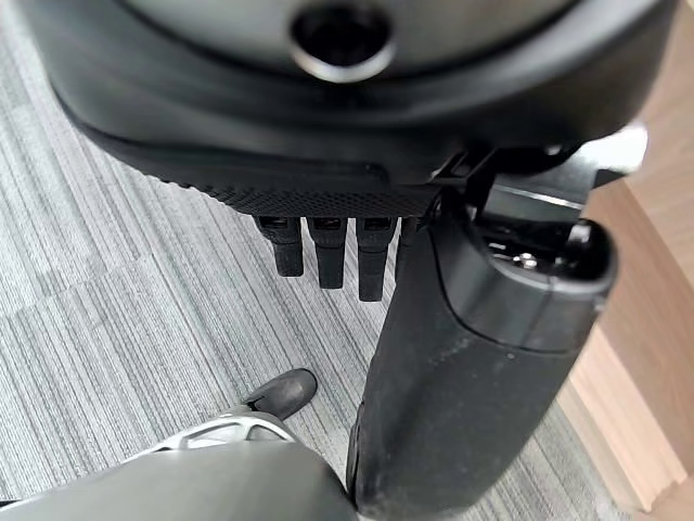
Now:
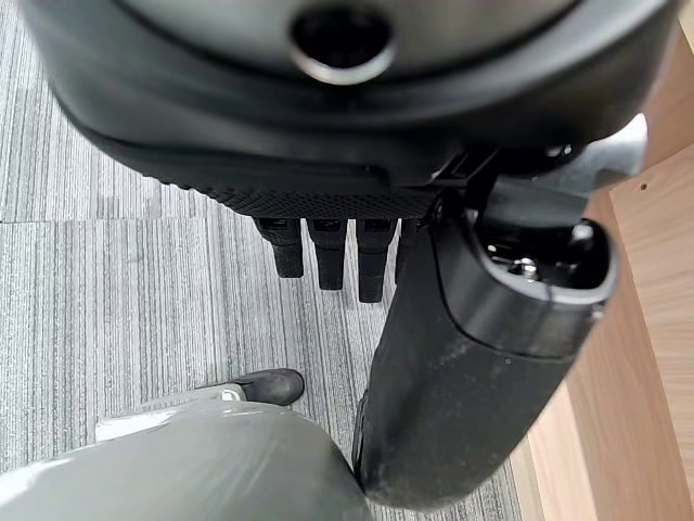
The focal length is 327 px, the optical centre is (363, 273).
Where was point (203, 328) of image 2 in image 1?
[195, 363]
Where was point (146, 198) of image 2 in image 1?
[85, 257]
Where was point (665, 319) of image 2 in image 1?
[647, 177]
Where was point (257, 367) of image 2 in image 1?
[263, 379]
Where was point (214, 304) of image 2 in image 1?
[196, 335]
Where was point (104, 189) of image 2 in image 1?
[39, 265]
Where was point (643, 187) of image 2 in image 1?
hidden
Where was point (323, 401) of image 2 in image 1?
[340, 385]
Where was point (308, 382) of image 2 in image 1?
[319, 375]
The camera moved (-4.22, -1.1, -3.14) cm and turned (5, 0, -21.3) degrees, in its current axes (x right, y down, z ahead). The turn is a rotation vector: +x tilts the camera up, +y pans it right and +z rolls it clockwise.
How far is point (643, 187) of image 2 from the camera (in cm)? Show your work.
Match in image 1: hidden, so can't triangulate
Estimated depth ≈ 48.2 cm
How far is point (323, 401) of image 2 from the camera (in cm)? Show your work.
Match in image 1: (340, 385)
Lens distortion: small
Corrected for the turn = (340, 385) rotated by (-5, 0, 21.3) degrees = (293, 400)
Parallax in x = 293 − 323 = -30 px
Pixels from centre = 293 − 363 = -70 px
Depth = (focal length × move right − pixels from centre × move ahead) / parallax = (327 × (-4.22) − (-70) × (-3.14)) / (-30) = (-1379.94 − 219.8) / (-30) = -1599.74 / (-30) = 53.3 cm
